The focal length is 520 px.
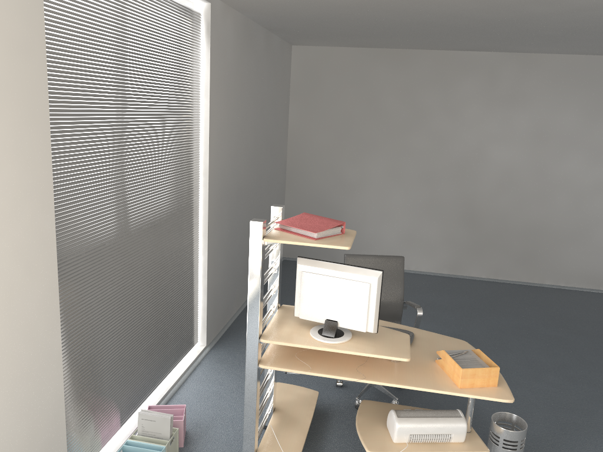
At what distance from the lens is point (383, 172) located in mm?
7142

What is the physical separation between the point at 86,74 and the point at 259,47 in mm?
3094

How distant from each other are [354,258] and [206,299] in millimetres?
1379

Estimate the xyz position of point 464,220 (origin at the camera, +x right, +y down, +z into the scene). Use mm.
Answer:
(2206, -76, 7074)

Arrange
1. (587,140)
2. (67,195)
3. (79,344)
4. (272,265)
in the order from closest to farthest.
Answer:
(67,195), (79,344), (272,265), (587,140)

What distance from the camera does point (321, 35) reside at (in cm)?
594

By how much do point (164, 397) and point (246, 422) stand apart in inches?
41.7

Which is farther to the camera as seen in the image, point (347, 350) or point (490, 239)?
point (490, 239)

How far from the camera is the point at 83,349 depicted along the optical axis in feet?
9.44

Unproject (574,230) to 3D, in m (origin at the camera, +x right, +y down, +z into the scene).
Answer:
(3.58, 0.06, 6.84)

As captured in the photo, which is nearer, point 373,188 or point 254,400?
point 254,400

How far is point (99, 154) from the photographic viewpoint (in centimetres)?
286

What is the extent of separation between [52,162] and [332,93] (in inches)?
200

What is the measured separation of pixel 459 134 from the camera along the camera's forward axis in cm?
686

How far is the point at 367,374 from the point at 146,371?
5.45 ft

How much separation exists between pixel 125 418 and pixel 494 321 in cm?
400

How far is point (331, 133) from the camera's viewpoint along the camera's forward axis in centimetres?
717

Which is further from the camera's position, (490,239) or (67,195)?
(490,239)

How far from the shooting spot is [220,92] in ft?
14.6

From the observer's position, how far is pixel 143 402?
368cm

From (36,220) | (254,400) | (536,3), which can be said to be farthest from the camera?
(536,3)

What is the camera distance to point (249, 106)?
17.5ft

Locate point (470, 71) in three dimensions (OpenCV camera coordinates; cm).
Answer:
(216, -198, 667)
